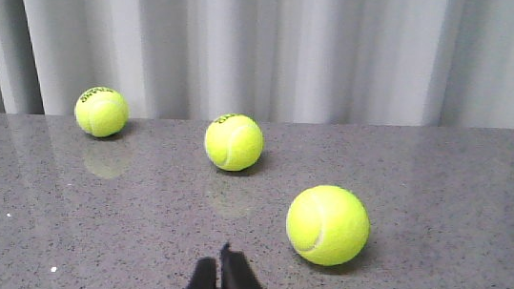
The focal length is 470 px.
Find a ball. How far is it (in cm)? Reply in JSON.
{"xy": [327, 219], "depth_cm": 36.5}
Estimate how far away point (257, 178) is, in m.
0.532
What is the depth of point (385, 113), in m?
0.673
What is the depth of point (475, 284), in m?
0.368
